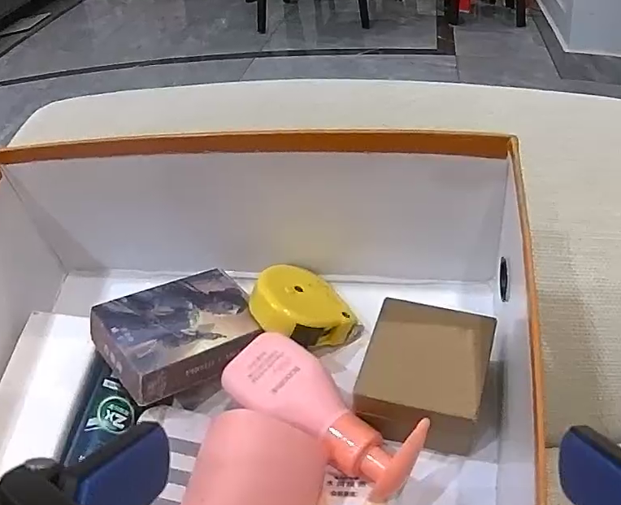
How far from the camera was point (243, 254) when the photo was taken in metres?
0.364

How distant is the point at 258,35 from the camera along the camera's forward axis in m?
2.150

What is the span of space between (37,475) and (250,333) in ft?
0.770

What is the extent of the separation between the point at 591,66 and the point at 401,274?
62.84 inches

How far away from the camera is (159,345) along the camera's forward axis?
0.297m

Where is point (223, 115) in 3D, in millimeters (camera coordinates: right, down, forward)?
(-73, -113, 495)

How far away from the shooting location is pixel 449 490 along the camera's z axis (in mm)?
275

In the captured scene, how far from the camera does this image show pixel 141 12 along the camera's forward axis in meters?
2.658

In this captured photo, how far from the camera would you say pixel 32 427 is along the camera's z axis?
30.0 cm

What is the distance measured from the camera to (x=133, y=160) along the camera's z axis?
314 millimetres

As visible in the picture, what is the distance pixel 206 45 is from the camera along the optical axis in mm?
2135

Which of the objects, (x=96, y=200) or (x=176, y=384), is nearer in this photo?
(x=176, y=384)

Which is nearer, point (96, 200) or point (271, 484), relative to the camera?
point (271, 484)

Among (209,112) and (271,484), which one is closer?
(271,484)

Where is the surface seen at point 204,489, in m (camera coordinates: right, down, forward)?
(-0.046, 0.098, 0.238)

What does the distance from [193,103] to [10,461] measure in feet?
1.104

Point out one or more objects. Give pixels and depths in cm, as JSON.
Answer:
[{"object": "pink cup", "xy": [247, 485], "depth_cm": 23.6}]

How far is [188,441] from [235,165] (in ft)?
0.458
